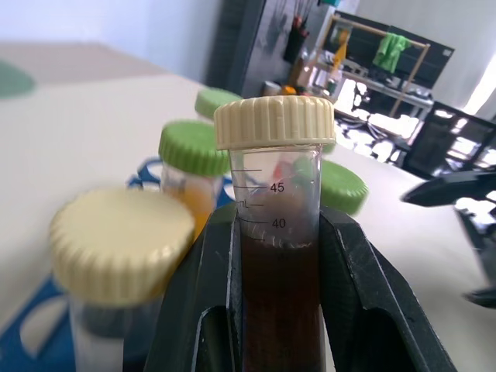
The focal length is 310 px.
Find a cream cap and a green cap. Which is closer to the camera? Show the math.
Cream cap: at (280, 120), depth ≈ 7.1 cm
Green cap: at (187, 149), depth ≈ 12.4 cm
Compare the depths: 7.1 < 12.4
Closer to the camera: cream cap
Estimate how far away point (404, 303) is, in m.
0.058
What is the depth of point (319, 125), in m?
0.074
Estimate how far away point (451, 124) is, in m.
1.306
